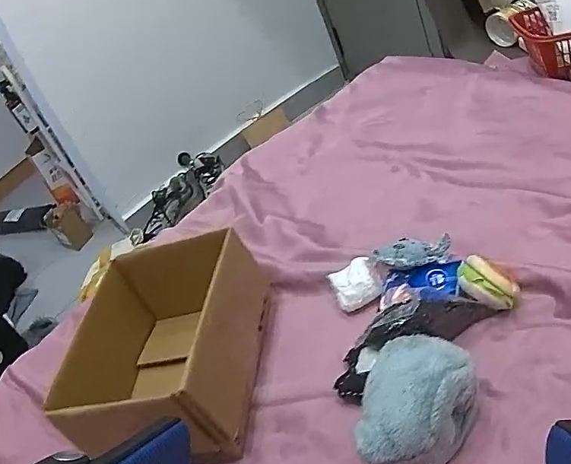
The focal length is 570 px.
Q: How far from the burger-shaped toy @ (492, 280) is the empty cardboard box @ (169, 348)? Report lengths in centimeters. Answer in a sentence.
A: Measured point to point, the empty cardboard box @ (169, 348) and the burger-shaped toy @ (492, 280) are 33.3 cm apart.
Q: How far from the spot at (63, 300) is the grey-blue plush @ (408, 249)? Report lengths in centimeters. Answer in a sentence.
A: Measured point to point, the grey-blue plush @ (408, 249) and the spot at (63, 300) are 138.1 cm apart.
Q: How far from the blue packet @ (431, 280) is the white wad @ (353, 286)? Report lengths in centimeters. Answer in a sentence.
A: Measured point to point, the white wad @ (353, 286) and the blue packet @ (431, 280) are 7.4 cm apart.
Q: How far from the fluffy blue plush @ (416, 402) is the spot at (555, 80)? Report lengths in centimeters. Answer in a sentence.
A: Measured point to point, the spot at (555, 80) and the fluffy blue plush @ (416, 402) are 52.0 cm apart.
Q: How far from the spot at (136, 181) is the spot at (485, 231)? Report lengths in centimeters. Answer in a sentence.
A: Measured point to point, the spot at (485, 231) and the spot at (136, 181) are 133.3 cm apart.
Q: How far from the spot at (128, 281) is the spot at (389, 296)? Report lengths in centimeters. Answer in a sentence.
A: Measured point to point, the spot at (389, 296) and the spot at (128, 281) are 28.5 cm apart.
